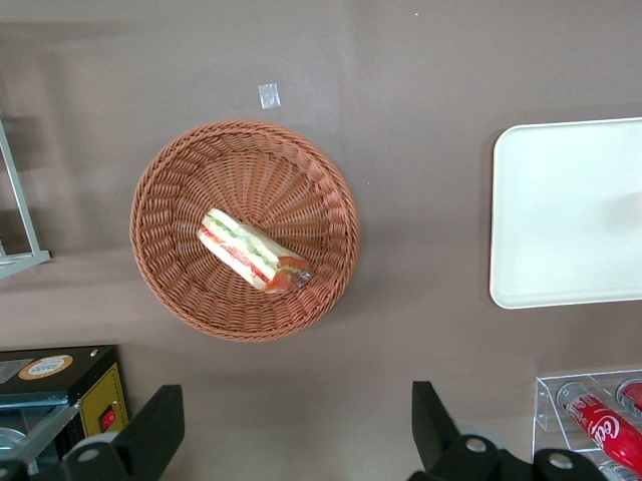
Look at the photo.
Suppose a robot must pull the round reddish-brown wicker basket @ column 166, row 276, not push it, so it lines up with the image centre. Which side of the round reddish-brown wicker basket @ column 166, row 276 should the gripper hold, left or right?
right
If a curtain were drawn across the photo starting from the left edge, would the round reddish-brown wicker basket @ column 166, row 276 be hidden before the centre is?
yes
